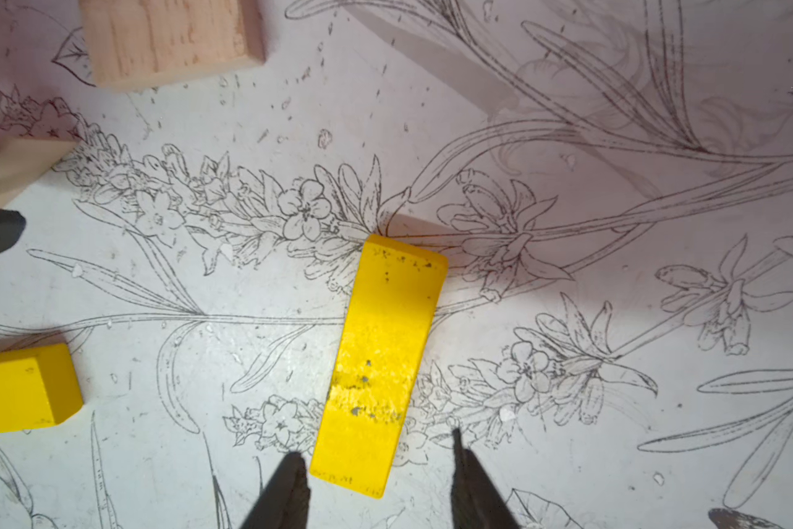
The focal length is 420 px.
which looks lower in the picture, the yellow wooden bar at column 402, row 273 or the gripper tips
the gripper tips
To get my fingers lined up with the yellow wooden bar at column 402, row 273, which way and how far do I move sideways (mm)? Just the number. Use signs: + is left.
-7
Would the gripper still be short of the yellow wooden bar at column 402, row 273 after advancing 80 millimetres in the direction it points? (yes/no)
no
